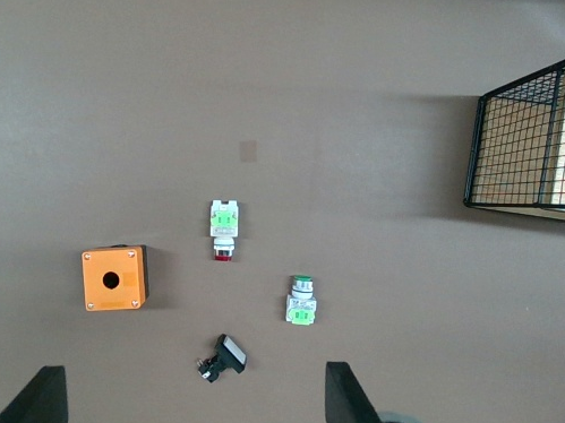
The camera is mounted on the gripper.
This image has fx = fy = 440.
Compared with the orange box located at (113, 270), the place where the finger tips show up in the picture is lower.
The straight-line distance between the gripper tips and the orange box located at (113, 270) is 42.0 cm.
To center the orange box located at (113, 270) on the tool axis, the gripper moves 13.5 cm to the left and 5.3 cm down.
